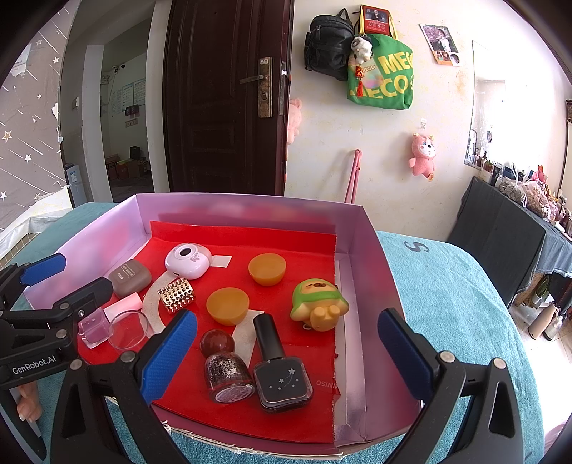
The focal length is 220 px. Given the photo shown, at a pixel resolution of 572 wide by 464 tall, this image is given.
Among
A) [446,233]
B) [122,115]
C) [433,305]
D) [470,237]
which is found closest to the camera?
[433,305]

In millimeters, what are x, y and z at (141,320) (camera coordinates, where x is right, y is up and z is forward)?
(-137, -69, 165)

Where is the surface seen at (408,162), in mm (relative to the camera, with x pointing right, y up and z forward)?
(659, 462, 993)

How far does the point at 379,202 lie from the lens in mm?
1149

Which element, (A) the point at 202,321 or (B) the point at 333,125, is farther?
(B) the point at 333,125

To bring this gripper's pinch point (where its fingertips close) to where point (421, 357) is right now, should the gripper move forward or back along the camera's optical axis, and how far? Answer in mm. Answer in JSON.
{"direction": "back", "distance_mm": 66}

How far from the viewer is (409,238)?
0.313 m

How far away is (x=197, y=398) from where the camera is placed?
0.382ft

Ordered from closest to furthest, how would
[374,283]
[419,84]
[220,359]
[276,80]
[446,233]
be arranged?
[220,359]
[374,283]
[276,80]
[419,84]
[446,233]

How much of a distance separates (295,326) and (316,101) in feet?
3.618

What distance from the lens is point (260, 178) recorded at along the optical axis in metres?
0.907

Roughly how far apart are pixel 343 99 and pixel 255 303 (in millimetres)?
1097

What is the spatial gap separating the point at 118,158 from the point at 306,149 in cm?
452.5

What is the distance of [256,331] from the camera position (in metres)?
0.157

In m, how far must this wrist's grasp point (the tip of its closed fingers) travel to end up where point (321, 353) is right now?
0.058

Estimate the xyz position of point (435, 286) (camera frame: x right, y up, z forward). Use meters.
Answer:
(0.181, -0.047, 0.220)

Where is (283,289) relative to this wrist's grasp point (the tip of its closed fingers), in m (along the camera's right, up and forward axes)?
(-0.004, -0.005, 0.082)

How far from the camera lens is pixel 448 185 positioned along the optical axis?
3.277ft

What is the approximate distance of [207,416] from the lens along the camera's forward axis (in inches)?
4.17

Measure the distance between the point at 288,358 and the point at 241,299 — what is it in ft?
0.227

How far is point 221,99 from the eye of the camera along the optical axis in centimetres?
77.1

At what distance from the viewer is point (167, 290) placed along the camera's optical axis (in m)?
0.173

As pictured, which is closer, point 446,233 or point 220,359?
point 220,359

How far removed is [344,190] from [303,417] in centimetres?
117.3

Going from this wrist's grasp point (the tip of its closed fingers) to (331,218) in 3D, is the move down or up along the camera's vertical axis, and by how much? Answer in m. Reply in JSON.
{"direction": "up", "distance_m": 0.069}

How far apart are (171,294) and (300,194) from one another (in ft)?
3.681

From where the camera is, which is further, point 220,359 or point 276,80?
point 276,80
